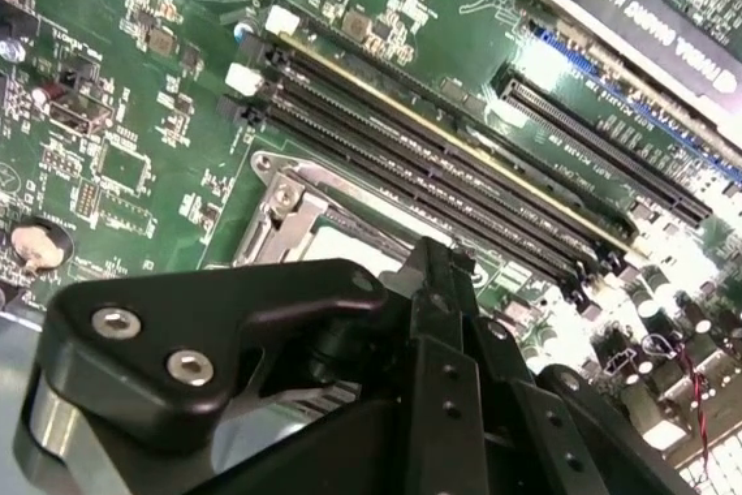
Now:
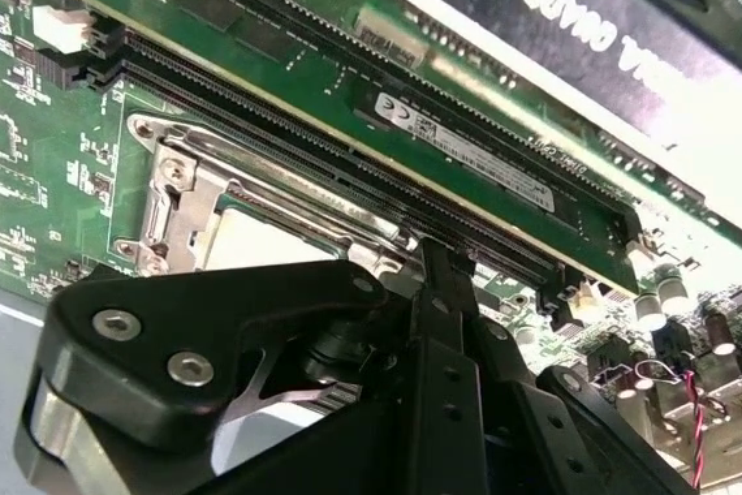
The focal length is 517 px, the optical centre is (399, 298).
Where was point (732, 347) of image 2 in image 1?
[708, 324]
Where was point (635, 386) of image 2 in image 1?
[638, 370]
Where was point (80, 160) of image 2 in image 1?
[197, 193]
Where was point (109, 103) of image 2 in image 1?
[239, 144]
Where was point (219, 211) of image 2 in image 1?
[313, 230]
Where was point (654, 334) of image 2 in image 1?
[649, 320]
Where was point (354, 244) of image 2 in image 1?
hidden
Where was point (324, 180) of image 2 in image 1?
[405, 200]
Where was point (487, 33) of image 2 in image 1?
[615, 35]
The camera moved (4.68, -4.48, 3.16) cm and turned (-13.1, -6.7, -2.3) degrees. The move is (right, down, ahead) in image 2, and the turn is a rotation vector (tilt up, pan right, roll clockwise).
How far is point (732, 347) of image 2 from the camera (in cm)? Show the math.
Same point in image 1: (708, 324)
Lens distortion: small
Without the rotation = (708, 324) rotated by (13.1, 6.7, 2.3) degrees = (802, 217)
Disparity in y = 217 − 347 = -130 px
Pixels from centre = 217 − 298 = -81 px
Depth = (focal length × move down − pixels from centre × move ahead) ÷ disparity = (517 × (-4.48) − (-81) × 3.16) ÷ (-130) = (-2316.16 − (-255.96)) ÷ (-130) = -2060.2 ÷ (-130) = 15.8 cm
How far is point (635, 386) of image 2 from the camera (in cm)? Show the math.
Same point in image 1: (638, 370)
Lens distortion: small
Without the rotation = (638, 370) rotated by (13.1, 6.7, 2.3) degrees = (713, 263)
Disparity in y = 263 − 386 = -123 px
Pixels from centre = 263 − 298 = -35 px
Depth = (focal length × move down − pixels from centre × move ahead) ÷ disparity = (517 × (-4.48) − (-35) × 3.16) ÷ (-123) = (-2316.16 − (-110.6)) ÷ (-123) = -2205.56 ÷ (-123) = 17.9 cm
